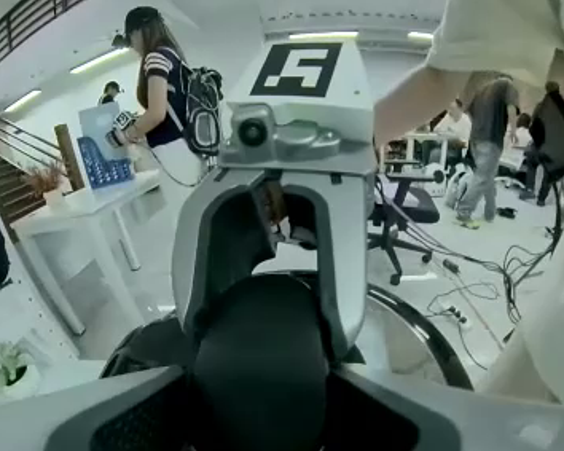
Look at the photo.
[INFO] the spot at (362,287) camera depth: 10.1 cm.
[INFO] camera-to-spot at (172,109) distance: 99.2 cm.
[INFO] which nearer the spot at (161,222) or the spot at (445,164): The spot at (161,222).
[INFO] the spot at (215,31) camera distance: 333.6 cm.
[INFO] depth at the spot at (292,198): 14.4 cm.
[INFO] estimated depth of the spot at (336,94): 13.0 cm.
